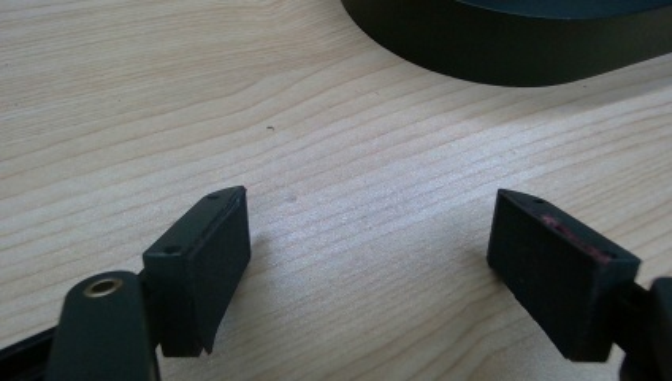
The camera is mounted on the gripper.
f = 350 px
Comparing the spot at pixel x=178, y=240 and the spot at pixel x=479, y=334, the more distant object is the spot at pixel x=479, y=334.
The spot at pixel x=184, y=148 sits 0.127 m from the camera.
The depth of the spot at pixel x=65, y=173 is 0.122 m.
